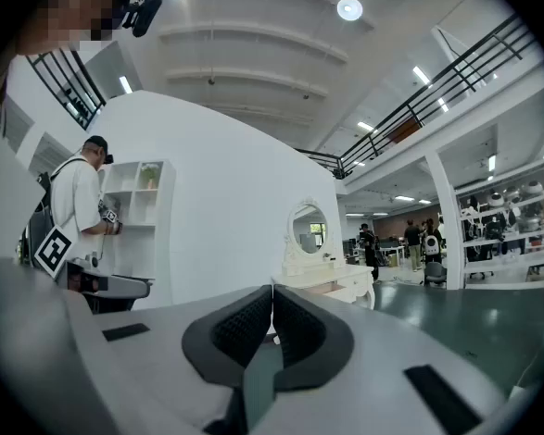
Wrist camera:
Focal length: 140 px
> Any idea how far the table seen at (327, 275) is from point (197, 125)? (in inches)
88.1
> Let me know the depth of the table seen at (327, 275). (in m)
1.193
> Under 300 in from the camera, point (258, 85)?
Yes.
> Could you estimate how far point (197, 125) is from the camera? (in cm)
144.0
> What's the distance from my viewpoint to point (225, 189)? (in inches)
55.4
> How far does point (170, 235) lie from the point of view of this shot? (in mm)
1189
